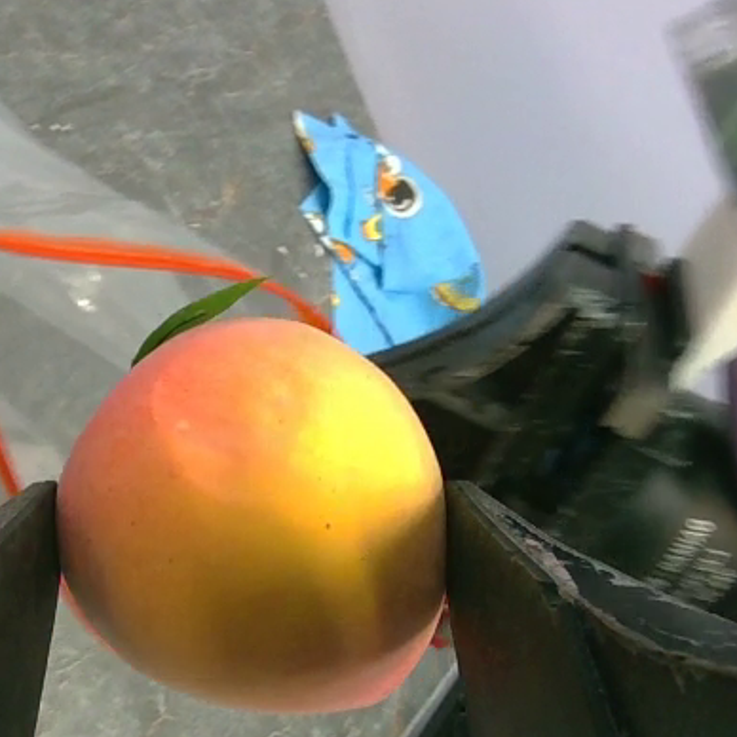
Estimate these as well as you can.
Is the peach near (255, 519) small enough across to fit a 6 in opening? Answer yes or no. Yes
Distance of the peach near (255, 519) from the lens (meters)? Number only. 0.11
